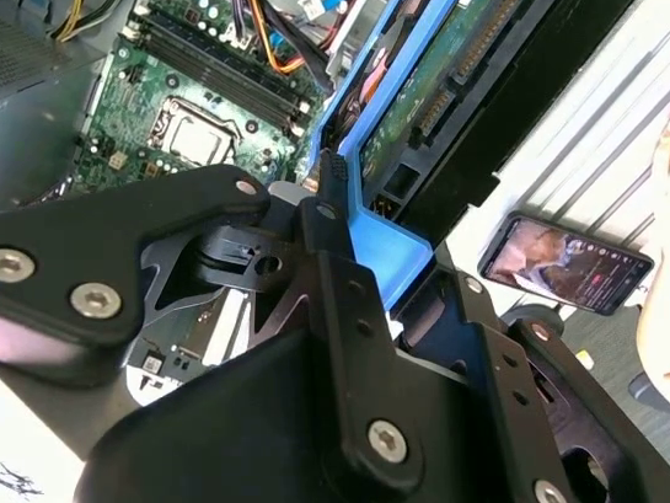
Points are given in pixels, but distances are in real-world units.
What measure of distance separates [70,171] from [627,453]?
48.5cm

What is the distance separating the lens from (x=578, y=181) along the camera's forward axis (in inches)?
17.75

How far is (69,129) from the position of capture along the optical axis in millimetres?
417

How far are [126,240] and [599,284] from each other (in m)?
0.52

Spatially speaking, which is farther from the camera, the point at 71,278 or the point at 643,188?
the point at 643,188

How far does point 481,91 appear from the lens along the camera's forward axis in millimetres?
114

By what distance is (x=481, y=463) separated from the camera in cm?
7.6

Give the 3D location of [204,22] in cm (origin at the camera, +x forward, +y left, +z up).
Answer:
(37.4, 10.2, 17.9)

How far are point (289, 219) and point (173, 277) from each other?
0.03 metres

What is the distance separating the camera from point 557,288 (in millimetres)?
501

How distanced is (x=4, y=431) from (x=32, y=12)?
441mm

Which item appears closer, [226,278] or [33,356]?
[33,356]

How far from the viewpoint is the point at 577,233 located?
0.47 metres

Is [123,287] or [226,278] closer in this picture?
[123,287]

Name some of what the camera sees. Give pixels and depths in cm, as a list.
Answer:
- motherboard (181,103): 40.9 cm
- disk (461,55): 11.5 cm

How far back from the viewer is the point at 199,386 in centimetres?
6.6

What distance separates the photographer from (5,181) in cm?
34.8

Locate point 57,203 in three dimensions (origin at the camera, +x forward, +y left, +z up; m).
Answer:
(0.078, 0.045, 0.008)
